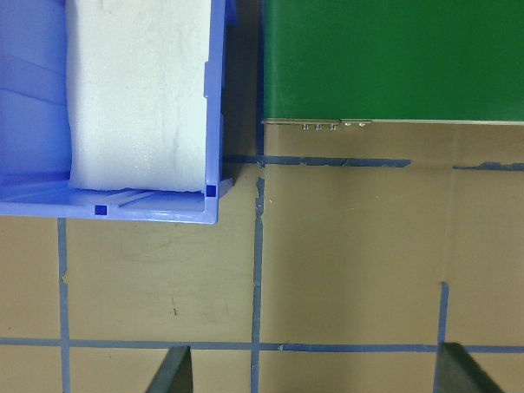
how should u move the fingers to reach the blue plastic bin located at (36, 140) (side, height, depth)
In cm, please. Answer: Left: 25.3 centimetres, up: 9.8 centimetres, forward: 24.3 centimetres
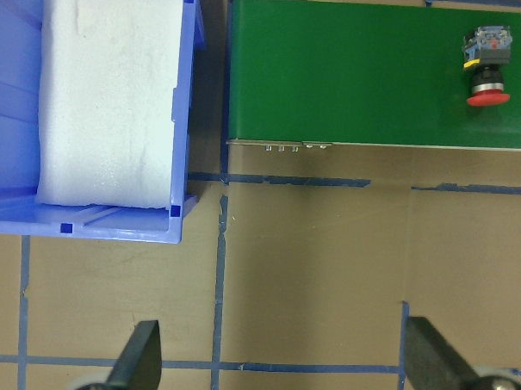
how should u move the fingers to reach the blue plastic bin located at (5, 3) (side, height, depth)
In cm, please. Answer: Left: 25.0 centimetres, up: 20.7 centimetres, forward: 24.9 centimetres
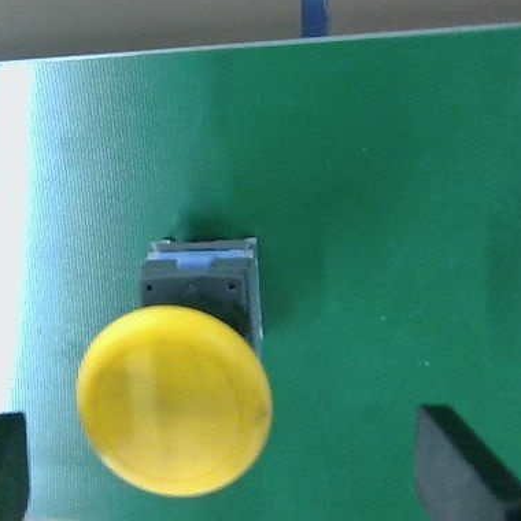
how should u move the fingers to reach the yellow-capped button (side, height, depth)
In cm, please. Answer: Left: 1.1 centimetres, up: 1.1 centimetres, back: 0.8 centimetres
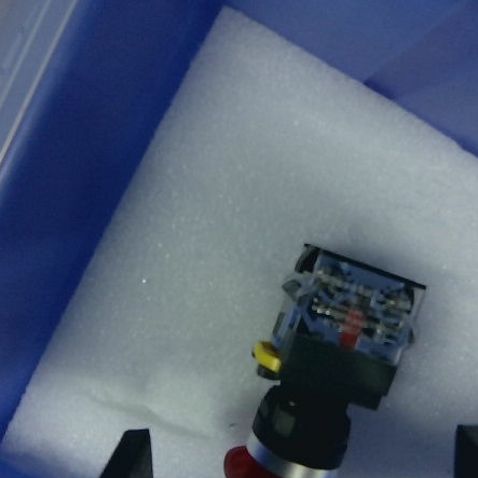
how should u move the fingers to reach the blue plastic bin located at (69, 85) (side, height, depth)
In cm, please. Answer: Left: 6.0 centimetres, up: 10.5 centimetres, back: 2.4 centimetres
